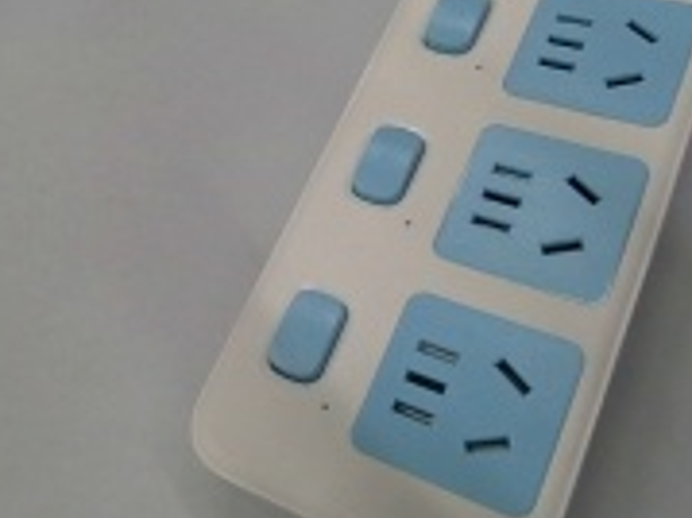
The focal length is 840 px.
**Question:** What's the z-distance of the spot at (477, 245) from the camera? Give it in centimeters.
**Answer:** Around 17.4 centimeters.

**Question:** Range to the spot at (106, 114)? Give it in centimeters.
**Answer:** Around 24.3 centimeters.

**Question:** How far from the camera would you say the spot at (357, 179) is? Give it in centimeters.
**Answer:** Around 18.4 centimeters.

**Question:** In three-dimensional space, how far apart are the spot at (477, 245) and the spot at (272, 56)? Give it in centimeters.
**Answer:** Around 10.0 centimeters.

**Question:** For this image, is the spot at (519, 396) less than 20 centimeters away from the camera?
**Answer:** Yes.

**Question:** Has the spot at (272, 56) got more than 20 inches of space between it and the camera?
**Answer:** No.

